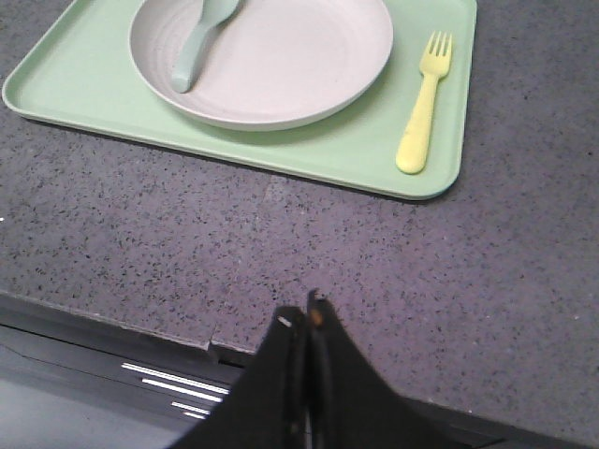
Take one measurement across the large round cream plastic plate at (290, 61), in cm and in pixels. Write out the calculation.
Physical size ≈ 20.2 cm
Edge pixels: (136, 65), (384, 65)
Size in pixels = 384 - 136 = 248 px
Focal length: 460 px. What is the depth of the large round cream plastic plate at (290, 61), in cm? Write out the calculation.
Depth = focal length * physical size / size in pixels = 460 * 20.2 / 248 = 37.5 cm
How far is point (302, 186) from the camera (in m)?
0.35
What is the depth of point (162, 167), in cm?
35.6
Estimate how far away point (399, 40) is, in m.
0.43
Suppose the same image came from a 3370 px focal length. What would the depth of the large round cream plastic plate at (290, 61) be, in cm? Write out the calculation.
Depth = focal length * physical size / size in pixels = 3370 * 20.2 / 248 = 274.5 cm
